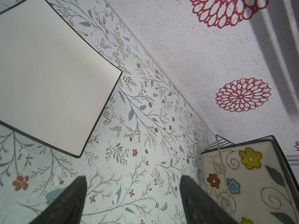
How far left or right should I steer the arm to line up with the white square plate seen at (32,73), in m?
left 0.16 metres
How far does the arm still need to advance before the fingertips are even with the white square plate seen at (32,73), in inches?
around 6 inches
